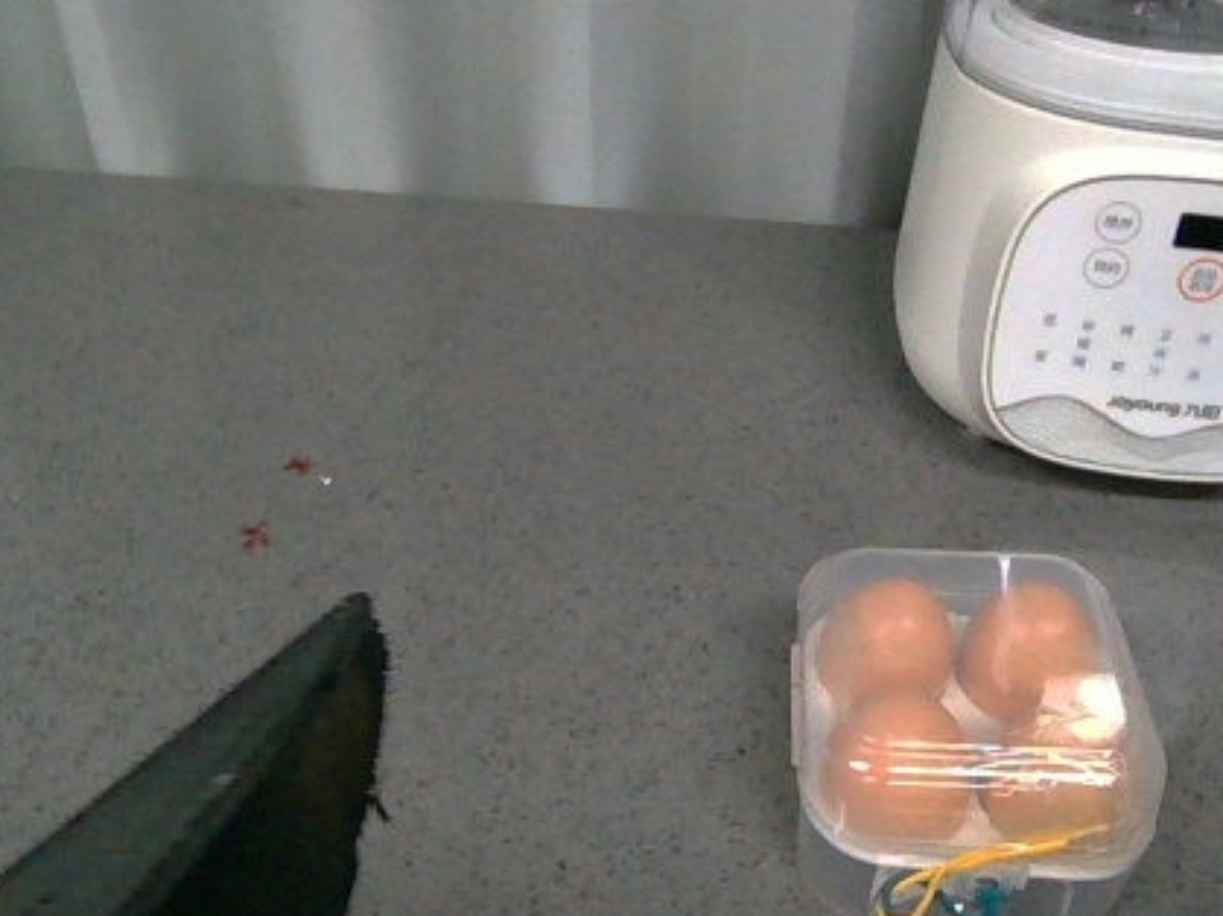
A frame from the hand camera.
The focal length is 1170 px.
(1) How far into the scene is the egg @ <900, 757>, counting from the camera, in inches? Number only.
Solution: 12.2
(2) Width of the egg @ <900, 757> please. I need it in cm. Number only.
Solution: 3.9
